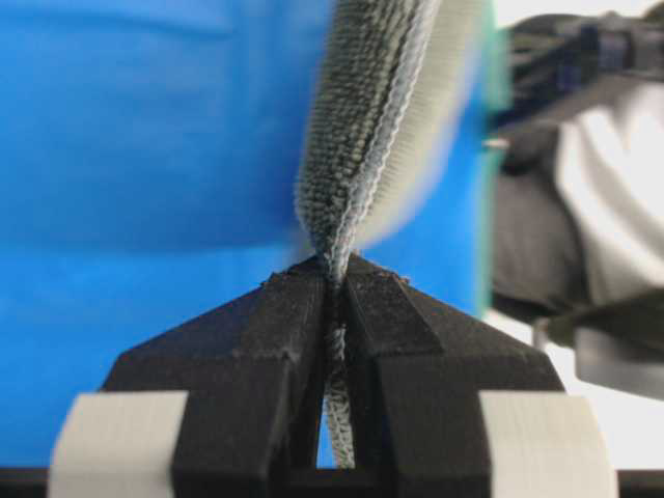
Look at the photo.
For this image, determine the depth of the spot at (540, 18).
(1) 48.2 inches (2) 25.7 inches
2
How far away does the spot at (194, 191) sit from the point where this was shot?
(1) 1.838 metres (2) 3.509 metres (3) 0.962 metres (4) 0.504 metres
4
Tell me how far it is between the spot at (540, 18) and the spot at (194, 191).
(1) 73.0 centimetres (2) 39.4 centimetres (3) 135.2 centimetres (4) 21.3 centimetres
2
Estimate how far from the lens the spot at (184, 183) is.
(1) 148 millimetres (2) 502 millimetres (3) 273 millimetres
2
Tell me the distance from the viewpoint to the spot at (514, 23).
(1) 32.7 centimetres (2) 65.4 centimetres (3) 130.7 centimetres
2
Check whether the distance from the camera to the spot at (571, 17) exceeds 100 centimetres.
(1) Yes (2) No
2
